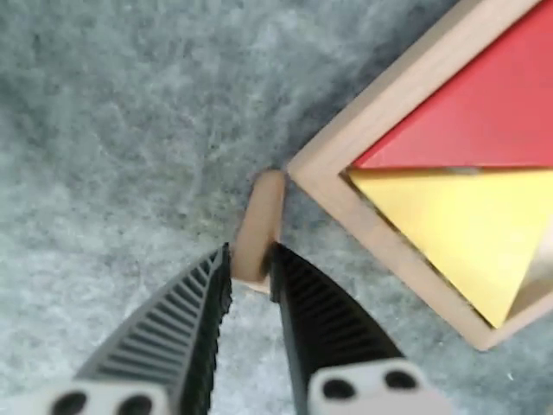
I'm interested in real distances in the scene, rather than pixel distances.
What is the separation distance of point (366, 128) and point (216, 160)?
3.8cm

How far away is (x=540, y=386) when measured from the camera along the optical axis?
0.192 metres

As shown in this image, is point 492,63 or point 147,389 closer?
point 147,389

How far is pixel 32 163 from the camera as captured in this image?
90 millimetres

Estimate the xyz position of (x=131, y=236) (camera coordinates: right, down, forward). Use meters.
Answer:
(-0.039, 0.007, 0.104)

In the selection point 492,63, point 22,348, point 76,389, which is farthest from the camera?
point 22,348

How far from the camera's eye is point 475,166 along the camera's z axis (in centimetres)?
11.1

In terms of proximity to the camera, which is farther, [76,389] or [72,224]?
[72,224]

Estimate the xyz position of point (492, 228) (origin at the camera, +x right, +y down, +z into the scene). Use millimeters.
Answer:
(69, 6, 125)

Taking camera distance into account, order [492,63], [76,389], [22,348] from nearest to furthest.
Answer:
[76,389], [492,63], [22,348]

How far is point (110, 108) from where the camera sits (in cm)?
8.6

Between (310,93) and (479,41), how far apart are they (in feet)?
0.133

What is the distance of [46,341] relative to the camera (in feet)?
0.399

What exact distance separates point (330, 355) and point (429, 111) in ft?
0.207

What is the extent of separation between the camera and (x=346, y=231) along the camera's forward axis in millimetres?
122

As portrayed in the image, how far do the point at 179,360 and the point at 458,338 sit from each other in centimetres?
12.3

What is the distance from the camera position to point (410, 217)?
0.117 m

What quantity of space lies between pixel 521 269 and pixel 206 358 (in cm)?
11.4

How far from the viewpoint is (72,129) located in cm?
8.7

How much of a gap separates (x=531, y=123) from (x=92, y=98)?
10.9cm

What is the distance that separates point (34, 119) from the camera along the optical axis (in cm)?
8.4

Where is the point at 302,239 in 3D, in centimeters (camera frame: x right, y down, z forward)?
(0.8, 0.9, 12.2)

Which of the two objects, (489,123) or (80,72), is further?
(489,123)
